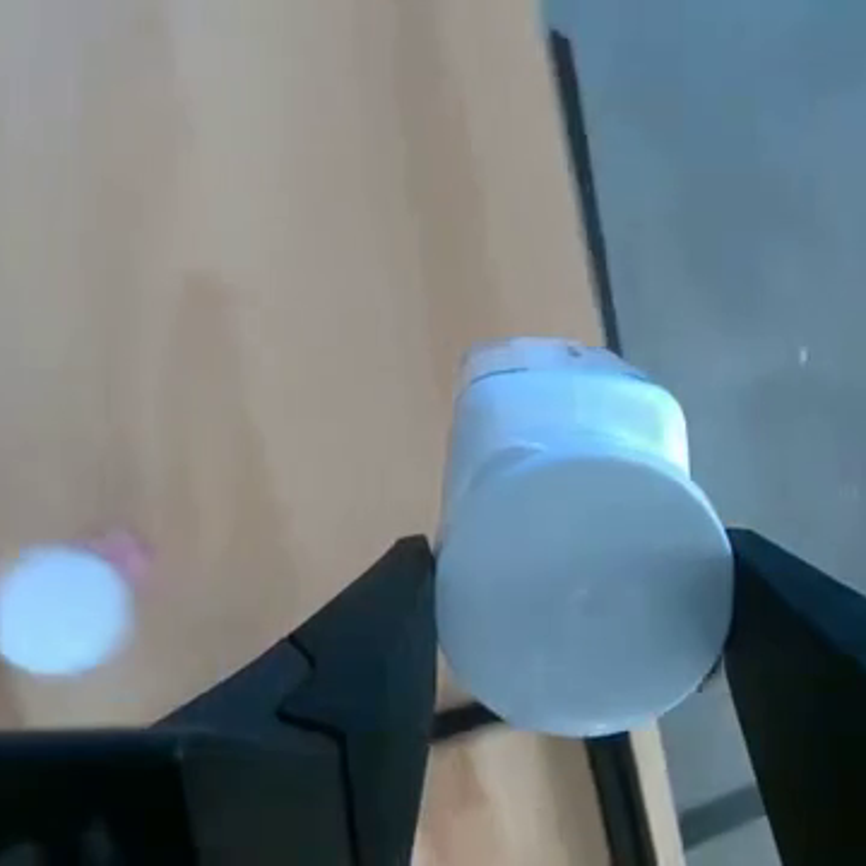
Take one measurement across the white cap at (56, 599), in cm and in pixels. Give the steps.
Actual size ≈ 2.7 cm
Endpoints: (56, 547), (56, 674)
Apparent size = 674 − 547 = 127 px
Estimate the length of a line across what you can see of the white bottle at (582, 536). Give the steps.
Actual size ≈ 3.5 cm
Endpoints: (438, 532), (727, 542)
Apparent size = √((727 − 438)² + (542 − 532)²) = 289 px
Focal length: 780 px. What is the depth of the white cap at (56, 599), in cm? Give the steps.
Depth = focal length × actual size / apparent size = 780 × 2.7 / 127 = 16.6 cm
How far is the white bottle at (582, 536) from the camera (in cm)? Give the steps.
Depth = focal length × actual size / apparent size = 780 × 3.5 / 289 = 9.4 cm
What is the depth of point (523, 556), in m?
0.094
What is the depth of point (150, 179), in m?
0.225
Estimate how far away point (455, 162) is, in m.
0.252
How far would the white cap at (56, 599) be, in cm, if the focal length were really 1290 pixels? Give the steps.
Depth = focal length × actual size / apparent size = 1290 × 2.7 / 127 = 27.4 cm
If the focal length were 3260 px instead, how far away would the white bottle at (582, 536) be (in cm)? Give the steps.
Depth = focal length × actual size / apparent size = 3260 × 3.5 / 289 = 39.5 cm
